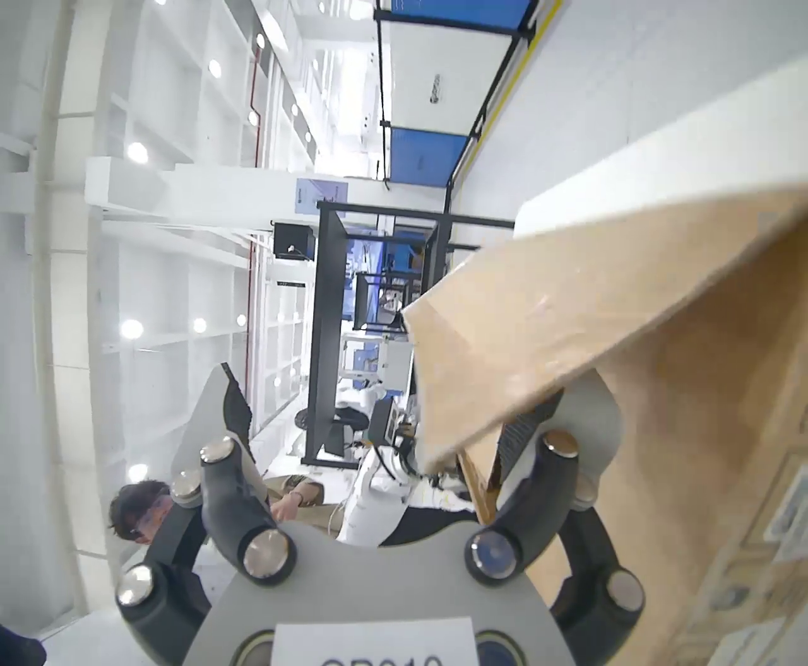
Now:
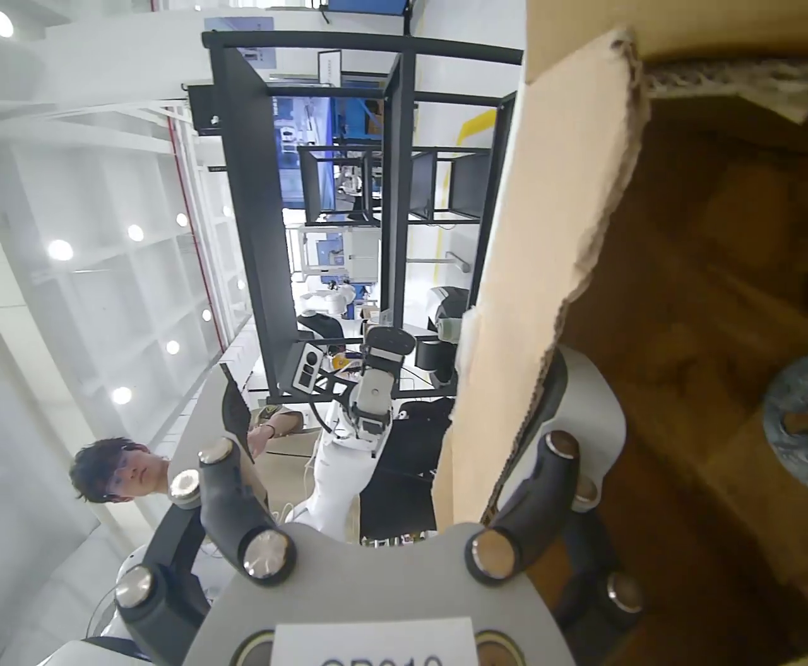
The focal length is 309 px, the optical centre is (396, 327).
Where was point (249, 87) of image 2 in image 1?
[337, 233]
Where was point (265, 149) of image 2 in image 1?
[339, 274]
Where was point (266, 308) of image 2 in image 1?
[317, 382]
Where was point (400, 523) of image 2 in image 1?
hidden
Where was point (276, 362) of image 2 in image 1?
[314, 430]
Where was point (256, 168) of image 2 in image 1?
[331, 282]
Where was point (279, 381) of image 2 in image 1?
[313, 449]
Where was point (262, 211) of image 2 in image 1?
[329, 311]
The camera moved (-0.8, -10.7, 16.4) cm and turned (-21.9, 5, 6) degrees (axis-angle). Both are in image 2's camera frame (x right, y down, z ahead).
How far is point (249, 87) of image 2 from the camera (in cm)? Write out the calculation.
Same point in image 1: (337, 233)
Lens distortion: too large to triangulate
Estimated depth ≈ 60.1 cm
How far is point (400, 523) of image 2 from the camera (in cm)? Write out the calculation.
Same point in image 1: hidden, so can't triangulate
Estimated depth ≈ 84.6 cm
